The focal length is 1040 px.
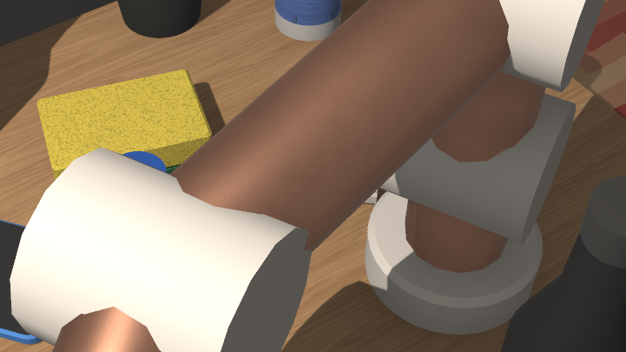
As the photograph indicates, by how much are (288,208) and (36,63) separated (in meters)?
0.429

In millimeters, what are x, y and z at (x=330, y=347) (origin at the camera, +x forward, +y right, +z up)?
(606, 10, -99)

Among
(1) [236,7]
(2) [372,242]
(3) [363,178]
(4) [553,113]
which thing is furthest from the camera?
(1) [236,7]

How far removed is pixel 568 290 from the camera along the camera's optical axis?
16.03 inches

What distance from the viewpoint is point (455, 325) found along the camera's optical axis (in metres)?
0.603

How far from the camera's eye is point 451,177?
1.757ft

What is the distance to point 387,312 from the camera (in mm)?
623

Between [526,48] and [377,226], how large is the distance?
21.1 cm

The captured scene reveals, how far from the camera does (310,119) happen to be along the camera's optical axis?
39.9 cm

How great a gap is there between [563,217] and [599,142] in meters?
0.077

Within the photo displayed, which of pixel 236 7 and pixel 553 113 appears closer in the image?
pixel 553 113

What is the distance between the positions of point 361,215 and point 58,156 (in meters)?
0.197

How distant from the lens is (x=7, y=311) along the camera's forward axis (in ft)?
1.989

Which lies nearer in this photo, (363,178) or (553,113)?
(363,178)

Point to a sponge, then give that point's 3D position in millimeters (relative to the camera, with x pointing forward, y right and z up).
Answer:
[126,120], at (683, -123, 36)

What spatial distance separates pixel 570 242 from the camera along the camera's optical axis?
26.11 inches

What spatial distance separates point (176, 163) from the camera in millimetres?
687

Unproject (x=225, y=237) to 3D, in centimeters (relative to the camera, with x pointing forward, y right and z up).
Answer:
(36.9, -3.1, -2.2)
